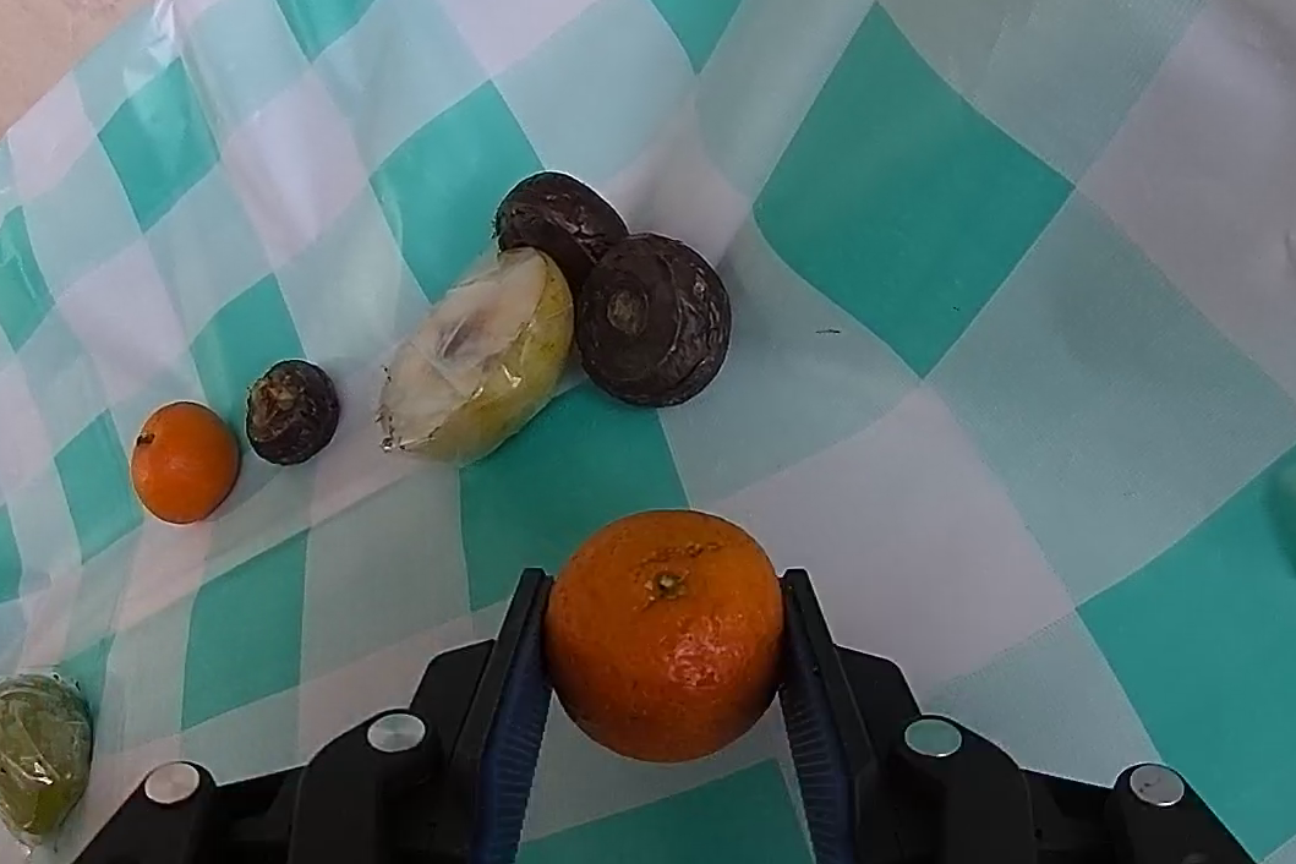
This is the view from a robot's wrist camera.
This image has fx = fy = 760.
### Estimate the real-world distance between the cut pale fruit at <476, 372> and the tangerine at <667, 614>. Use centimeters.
Close to 9.4 cm.

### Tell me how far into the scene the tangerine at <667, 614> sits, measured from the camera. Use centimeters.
9.8 cm or so.

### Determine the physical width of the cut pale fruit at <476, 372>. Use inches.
My estimate is 2.2 in.

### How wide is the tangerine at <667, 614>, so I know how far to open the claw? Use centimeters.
3.3 cm

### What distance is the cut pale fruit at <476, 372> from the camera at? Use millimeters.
Close to 173 mm.

